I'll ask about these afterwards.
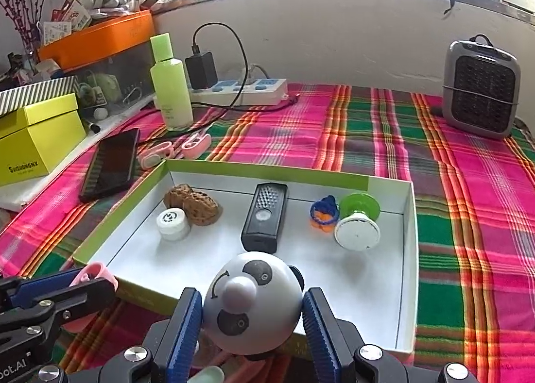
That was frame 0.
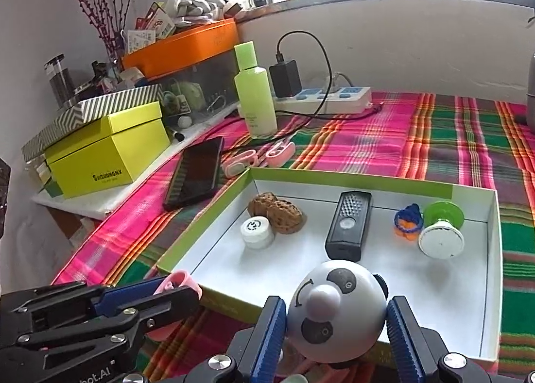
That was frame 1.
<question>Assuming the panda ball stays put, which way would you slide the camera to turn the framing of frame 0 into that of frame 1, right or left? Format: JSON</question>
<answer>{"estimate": "left"}</answer>
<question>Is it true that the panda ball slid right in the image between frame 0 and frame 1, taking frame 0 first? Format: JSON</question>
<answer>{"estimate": "yes"}</answer>
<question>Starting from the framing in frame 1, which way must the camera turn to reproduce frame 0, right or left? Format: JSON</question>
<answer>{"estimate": "right"}</answer>
